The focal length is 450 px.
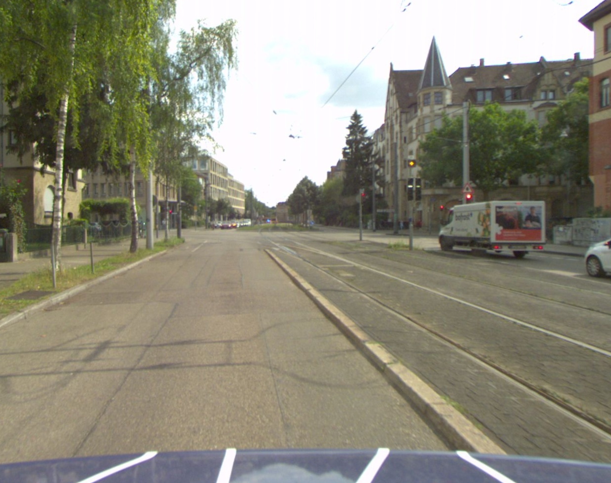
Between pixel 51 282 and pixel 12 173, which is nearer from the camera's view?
pixel 51 282

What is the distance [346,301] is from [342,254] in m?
11.2

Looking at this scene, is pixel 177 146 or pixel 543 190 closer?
pixel 177 146

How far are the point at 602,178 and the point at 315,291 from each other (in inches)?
1161

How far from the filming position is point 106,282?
11.9m

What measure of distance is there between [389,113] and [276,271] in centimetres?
6767

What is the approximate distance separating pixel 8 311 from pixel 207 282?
5.21 meters

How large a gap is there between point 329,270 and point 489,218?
861cm

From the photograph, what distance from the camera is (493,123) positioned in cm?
4356

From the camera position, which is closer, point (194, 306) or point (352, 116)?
point (194, 306)

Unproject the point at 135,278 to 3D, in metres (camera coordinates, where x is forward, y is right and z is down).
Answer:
(13.02, -5.24, 1.12)

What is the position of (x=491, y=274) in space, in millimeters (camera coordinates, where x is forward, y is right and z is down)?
(13356, 4853, 868)

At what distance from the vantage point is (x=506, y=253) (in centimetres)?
2248

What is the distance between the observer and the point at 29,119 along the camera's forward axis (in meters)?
19.0

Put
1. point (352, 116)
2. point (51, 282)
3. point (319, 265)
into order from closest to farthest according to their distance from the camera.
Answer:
point (51, 282), point (319, 265), point (352, 116)

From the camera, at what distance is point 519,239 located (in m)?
19.0

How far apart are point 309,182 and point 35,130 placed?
56003mm

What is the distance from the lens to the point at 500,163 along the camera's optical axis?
151 ft

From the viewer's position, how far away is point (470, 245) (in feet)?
69.2

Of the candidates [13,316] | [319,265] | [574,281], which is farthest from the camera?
[319,265]

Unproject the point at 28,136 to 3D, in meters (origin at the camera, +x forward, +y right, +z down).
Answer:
(19.00, -12.98, -4.89)

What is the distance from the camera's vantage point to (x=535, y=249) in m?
19.2

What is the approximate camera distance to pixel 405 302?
8771 millimetres
